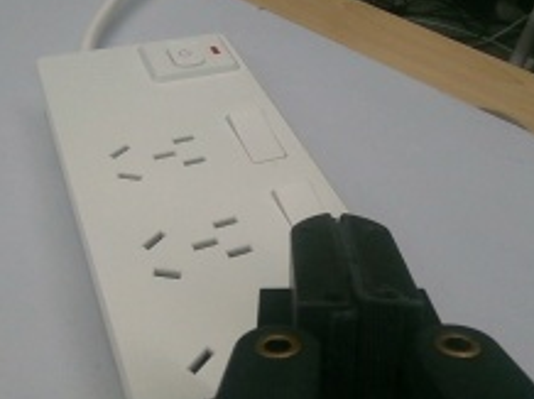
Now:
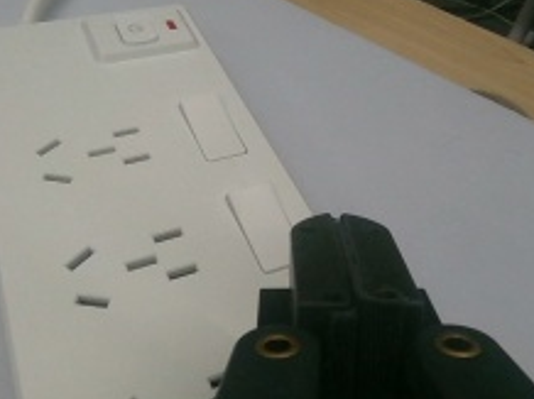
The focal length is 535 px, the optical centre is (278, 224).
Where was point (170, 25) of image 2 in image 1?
[214, 50]
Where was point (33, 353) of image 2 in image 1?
[122, 314]
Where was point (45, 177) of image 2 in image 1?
[119, 175]
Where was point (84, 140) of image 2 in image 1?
[149, 146]
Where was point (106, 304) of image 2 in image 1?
[179, 276]
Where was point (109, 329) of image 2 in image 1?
[183, 295]
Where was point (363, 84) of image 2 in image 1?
[380, 102]
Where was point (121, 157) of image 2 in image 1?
[181, 160]
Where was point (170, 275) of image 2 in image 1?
[229, 254]
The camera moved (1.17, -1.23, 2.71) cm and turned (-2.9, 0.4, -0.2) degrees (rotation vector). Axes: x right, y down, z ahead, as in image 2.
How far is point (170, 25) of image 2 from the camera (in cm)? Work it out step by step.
Match in image 1: (214, 50)
Lens distortion: small
Corrected for the turn = (214, 50) rotated by (2.9, -0.4, 0.2) degrees = (210, 19)
Shift in x = 210 − 170 = 40 px
Pixels from centre = 210 − 278 = -68 px
Depth = (focal length × move right − pixels from centre × move ahead) / shift = (535 × 1.17 − (-68) × 2.71) / 40 = (625.95 − (-184.28)) / 40 = 810.23 / 40 = 20.3 cm
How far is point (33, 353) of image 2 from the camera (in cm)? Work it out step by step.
Match in image 1: (122, 314)
Lens distortion: small
Corrected for the turn = (122, 314) rotated by (2.9, -0.4, 0.2) degrees = (119, 286)
Shift in x = 119 − 33 = 86 px
Pixels from centre = 119 − 278 = -159 px
Depth = (focal length × move right − pixels from centre × move ahead) / shift = (535 × 1.17 − (-159) × 2.71) / 86 = (625.95 − (-430.89)) / 86 = 1056.84 / 86 = 12.3 cm
